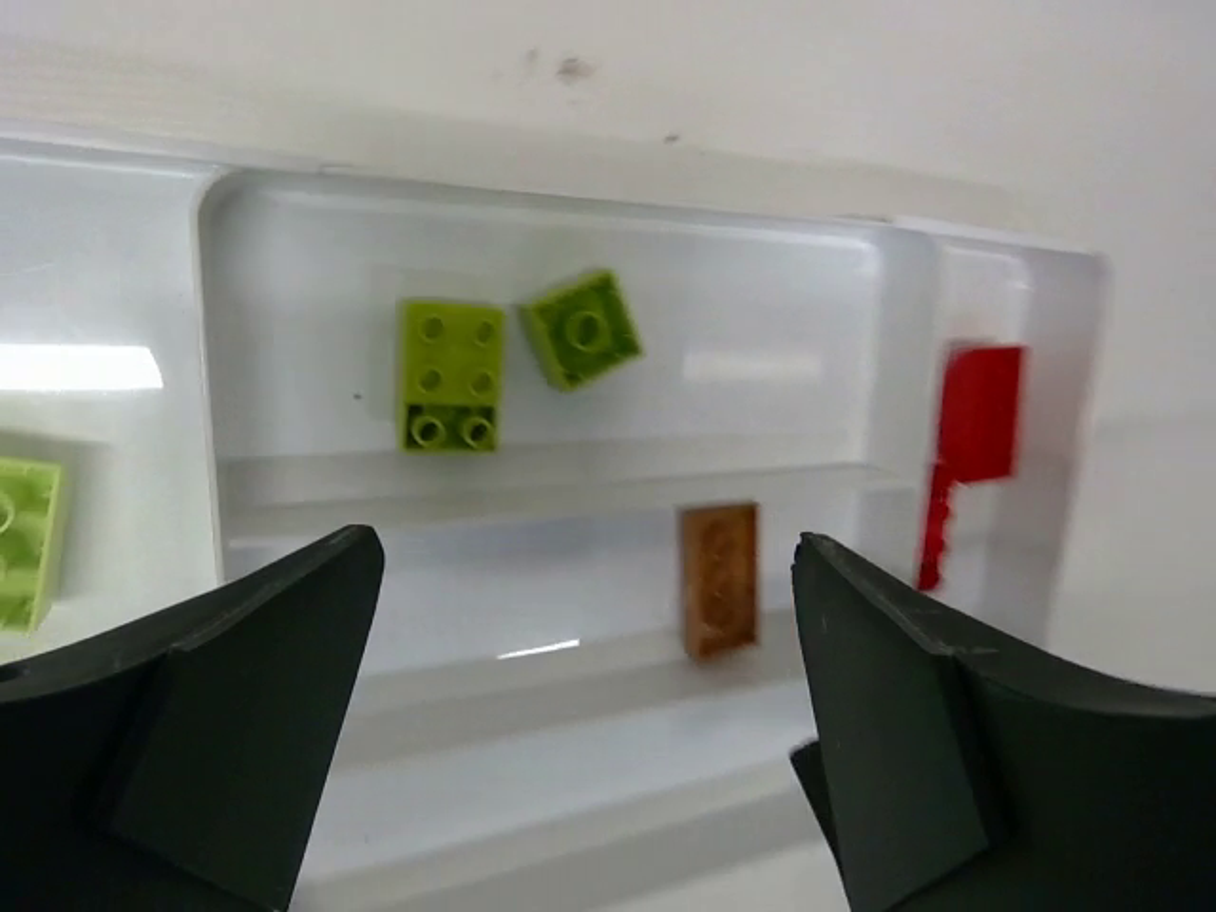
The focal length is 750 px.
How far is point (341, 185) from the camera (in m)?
0.22
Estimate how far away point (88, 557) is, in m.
0.22
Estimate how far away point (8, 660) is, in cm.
21.8
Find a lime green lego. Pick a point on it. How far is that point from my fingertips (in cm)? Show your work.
Where the fingertips would meet: at (577, 546), depth ≈ 14.9 cm
Lime green lego: at (580, 331), depth ≈ 25.1 cm
Forward = object depth − fingertip depth = 25.1 − 14.9 = 10.2 cm
Right of the fingertips ≈ -0.3 cm
Down from the fingertips ≈ -6.1 cm
Total distance = √(forward² + right² + down²) = √(10.2² + (-0.3)² + (-6.1)²) = 11.9 cm
